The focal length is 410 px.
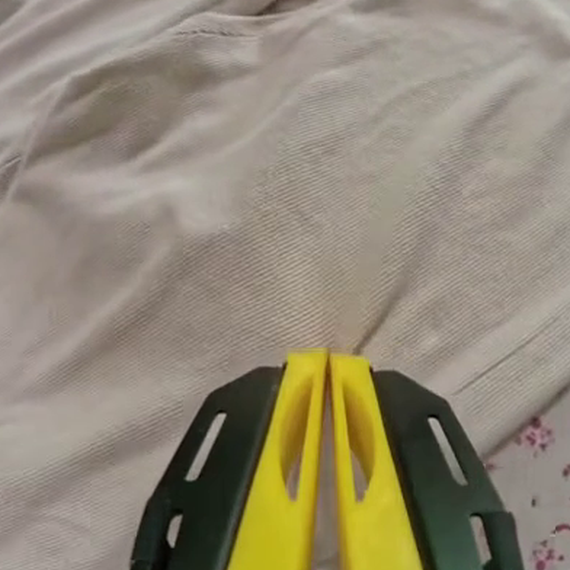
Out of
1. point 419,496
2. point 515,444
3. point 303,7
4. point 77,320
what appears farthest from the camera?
point 303,7

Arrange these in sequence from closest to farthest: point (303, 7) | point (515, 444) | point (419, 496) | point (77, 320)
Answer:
point (419, 496) → point (515, 444) → point (77, 320) → point (303, 7)

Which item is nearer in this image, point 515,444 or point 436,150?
point 515,444

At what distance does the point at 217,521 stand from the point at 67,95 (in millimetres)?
203

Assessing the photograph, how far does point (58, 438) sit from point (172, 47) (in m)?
0.182

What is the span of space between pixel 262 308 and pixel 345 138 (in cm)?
8.2

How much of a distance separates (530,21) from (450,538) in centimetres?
27.3

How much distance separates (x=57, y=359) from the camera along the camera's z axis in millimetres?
163

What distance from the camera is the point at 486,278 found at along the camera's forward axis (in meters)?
0.148

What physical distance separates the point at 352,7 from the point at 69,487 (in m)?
0.275

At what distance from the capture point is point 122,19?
0.230m

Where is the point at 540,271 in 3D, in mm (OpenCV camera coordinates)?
(103, -9, 147)

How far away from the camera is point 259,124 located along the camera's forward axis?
179 millimetres

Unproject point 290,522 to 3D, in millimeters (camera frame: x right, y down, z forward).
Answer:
(0, 43, 67)

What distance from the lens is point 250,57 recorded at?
0.196 metres

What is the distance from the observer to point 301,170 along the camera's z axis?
168 millimetres

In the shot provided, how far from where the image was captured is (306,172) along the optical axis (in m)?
0.168

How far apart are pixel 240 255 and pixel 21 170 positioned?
0.142m

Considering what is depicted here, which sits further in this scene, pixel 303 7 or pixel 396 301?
pixel 303 7

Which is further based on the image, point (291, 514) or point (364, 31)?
point (364, 31)

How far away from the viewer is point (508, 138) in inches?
6.59

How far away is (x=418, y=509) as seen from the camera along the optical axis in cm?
6.7

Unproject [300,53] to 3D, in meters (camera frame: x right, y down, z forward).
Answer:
(0.005, -0.118, 0.194)
